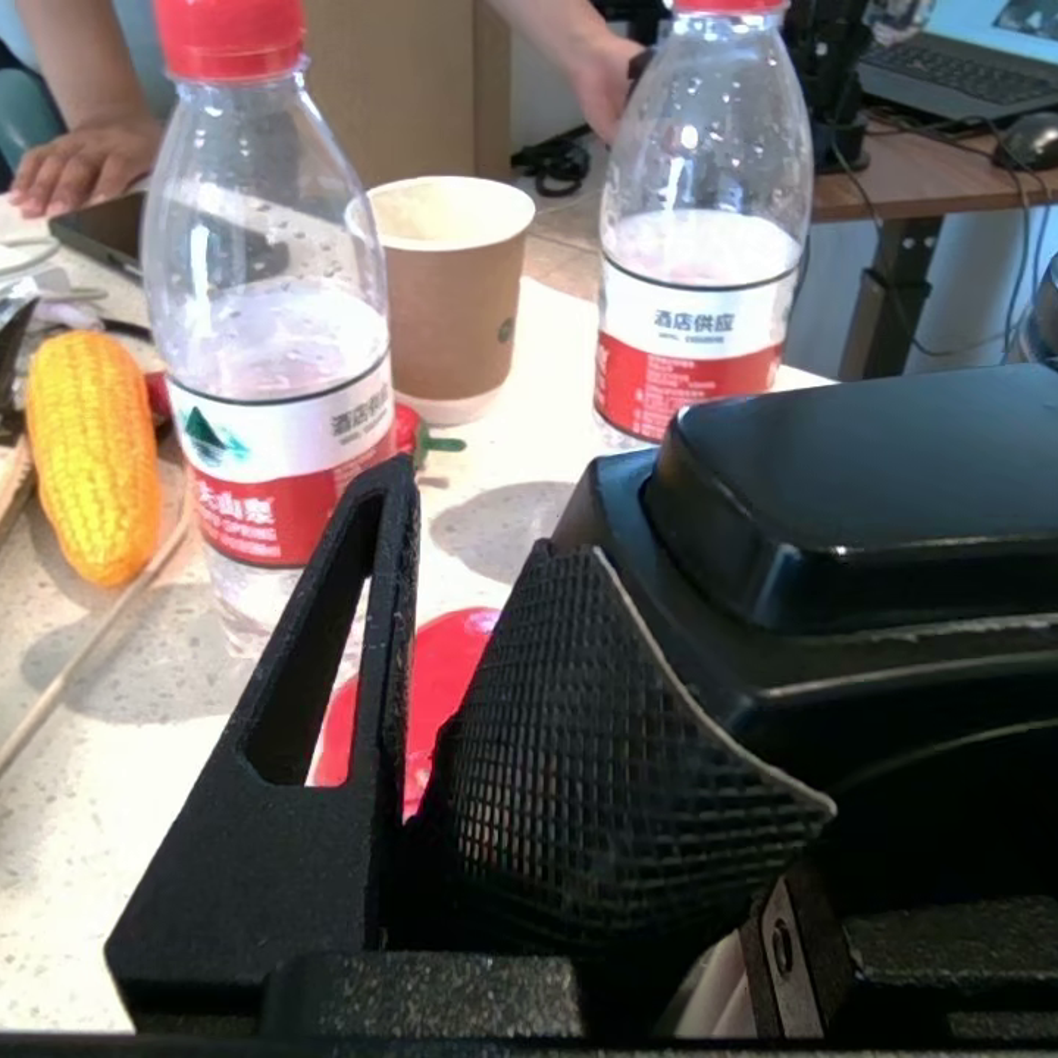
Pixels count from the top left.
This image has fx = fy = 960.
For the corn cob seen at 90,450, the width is 4.7 cm.
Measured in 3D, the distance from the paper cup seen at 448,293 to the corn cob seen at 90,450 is 15.5 cm.
